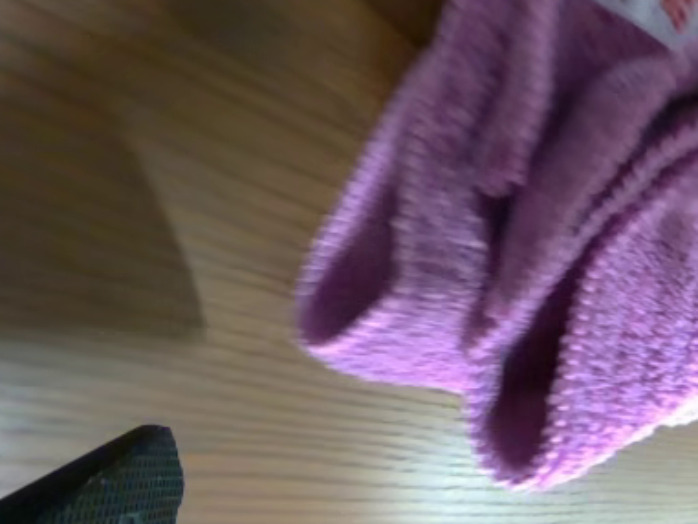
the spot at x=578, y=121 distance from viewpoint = 9.3 centimetres.
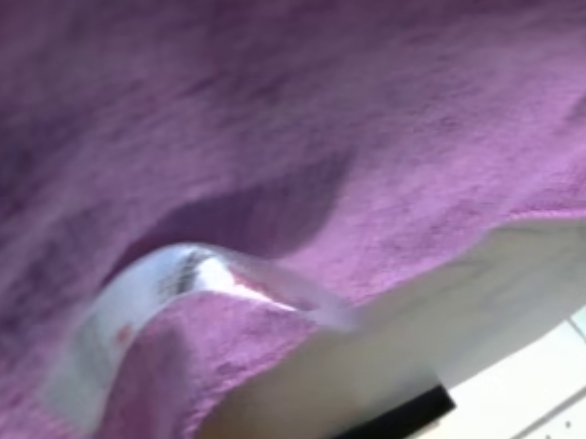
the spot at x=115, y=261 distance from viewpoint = 7.2 centimetres.
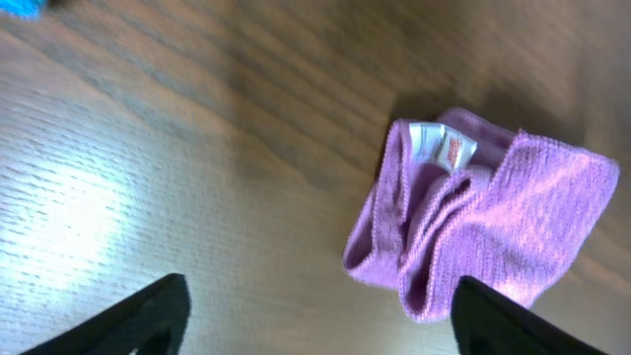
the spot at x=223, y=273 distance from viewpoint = 18.4 centimetres.
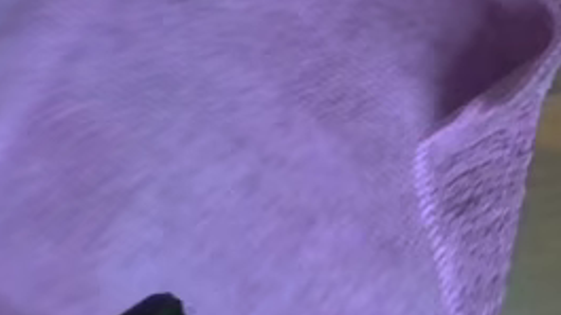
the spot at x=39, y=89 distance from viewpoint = 20.2 centimetres.
